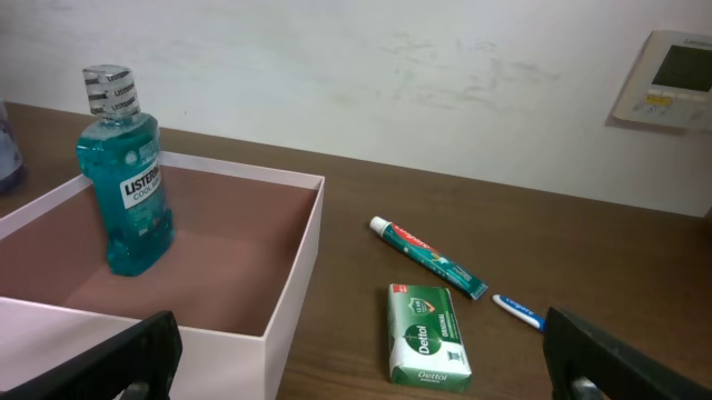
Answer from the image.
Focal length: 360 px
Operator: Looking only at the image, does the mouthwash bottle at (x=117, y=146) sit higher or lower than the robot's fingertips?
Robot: higher
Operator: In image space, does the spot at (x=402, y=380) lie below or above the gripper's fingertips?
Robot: below
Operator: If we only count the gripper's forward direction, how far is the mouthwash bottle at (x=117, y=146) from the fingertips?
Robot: 0.185 metres
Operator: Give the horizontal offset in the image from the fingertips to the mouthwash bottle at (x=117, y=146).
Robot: left 0.176 metres
